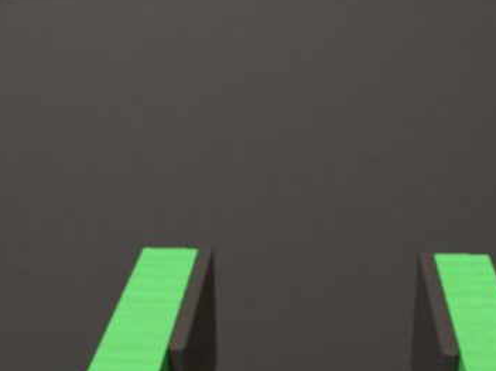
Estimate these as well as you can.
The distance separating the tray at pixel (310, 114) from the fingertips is 11.8 centimeters.
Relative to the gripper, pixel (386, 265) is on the right.
